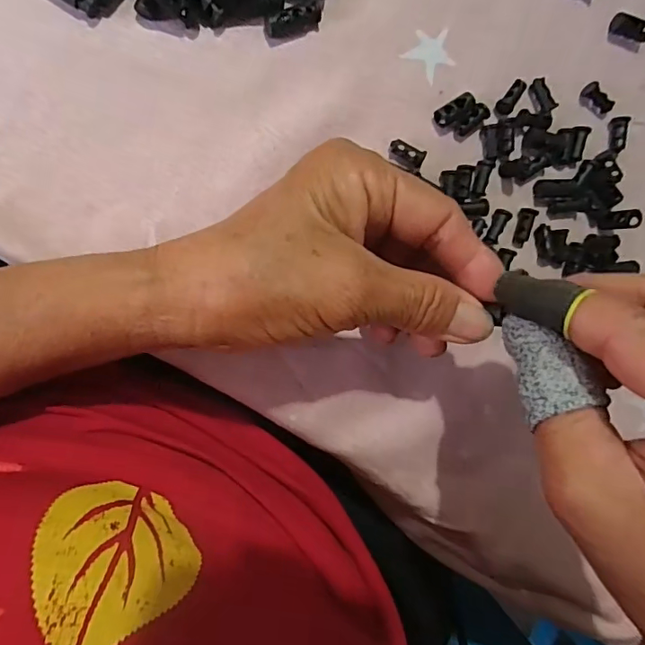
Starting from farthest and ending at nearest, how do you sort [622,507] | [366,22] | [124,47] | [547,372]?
[366,22] → [124,47] → [547,372] → [622,507]

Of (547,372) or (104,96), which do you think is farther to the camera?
(104,96)

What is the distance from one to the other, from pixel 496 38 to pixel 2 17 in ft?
0.721

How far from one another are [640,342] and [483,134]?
138 millimetres

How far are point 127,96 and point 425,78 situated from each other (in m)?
0.137

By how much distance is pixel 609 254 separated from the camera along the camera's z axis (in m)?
0.262

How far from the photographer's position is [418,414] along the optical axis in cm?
25.0

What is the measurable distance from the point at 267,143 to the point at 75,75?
0.277 ft

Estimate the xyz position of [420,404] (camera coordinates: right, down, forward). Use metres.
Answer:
(0.047, 0.040, 0.250)

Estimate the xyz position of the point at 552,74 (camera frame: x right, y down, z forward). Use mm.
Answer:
(111, -121, 250)

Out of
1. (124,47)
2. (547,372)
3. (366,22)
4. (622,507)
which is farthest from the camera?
(366,22)

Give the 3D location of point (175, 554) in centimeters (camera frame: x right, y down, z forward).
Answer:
(-4.8, 7.5, 16.3)

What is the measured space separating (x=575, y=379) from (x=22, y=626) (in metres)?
0.172

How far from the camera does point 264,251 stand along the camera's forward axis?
0.163 meters

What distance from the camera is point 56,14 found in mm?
199

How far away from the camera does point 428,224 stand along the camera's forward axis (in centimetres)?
18.7

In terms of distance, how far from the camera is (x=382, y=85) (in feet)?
0.768

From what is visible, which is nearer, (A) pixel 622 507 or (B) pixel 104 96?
(A) pixel 622 507

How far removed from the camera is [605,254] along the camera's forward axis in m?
0.262

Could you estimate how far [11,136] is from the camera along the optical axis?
0.201m

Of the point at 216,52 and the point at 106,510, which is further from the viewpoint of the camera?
the point at 216,52

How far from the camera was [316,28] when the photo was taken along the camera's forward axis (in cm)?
22.6

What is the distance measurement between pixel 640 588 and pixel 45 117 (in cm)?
26.8
